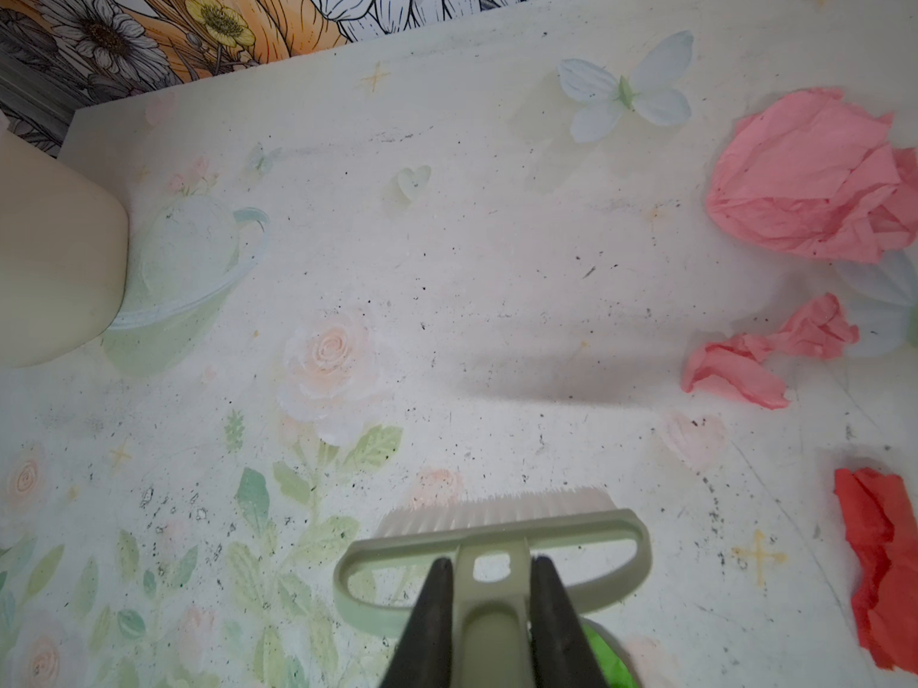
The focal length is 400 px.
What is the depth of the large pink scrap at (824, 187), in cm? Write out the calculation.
Actual span ≈ 8.6 cm
Edges: (810, 256), (842, 100)
Span in pixels = √((842 - 810)² + (256 - 100)²) = 159 px
Distance = focal length × actual span / span in pixels = 400 × 8.6 / 159 = 21.6 cm
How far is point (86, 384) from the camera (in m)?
0.42
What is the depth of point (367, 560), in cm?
11.6
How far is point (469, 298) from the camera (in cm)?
31.2
